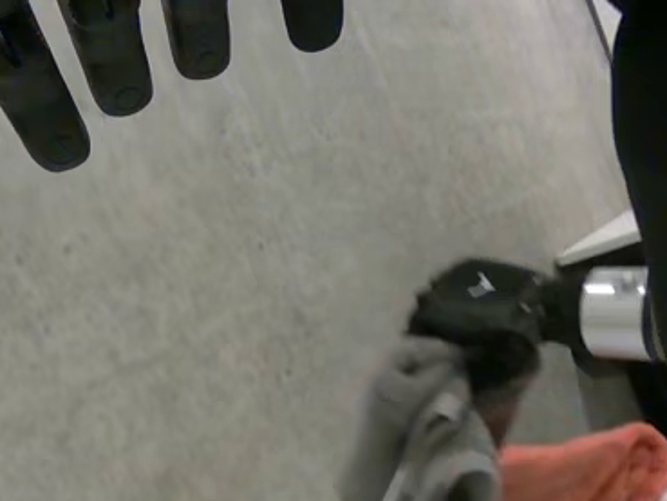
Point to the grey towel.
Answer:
[432,456]

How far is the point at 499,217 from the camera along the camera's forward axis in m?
1.58

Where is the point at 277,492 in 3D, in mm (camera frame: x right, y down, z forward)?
(-72, 310, 884)

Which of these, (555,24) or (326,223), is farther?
(555,24)

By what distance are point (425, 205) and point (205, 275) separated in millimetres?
580

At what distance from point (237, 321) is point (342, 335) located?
20.5cm

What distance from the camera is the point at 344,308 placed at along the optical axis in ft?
3.60

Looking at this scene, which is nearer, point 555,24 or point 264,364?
point 264,364

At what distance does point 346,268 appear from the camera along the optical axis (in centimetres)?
113.0

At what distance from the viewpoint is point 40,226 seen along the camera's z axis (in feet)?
2.50

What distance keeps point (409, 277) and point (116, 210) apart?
573mm

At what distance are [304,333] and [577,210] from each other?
1197mm

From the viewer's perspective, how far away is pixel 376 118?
1.33m

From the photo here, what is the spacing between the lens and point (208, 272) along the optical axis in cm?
91.7

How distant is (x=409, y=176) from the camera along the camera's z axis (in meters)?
1.35

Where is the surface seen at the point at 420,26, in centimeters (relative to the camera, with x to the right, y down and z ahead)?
(18.5, -47.6, 156.8)

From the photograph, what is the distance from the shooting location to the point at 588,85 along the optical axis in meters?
2.36

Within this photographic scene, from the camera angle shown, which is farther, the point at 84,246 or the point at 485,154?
the point at 485,154
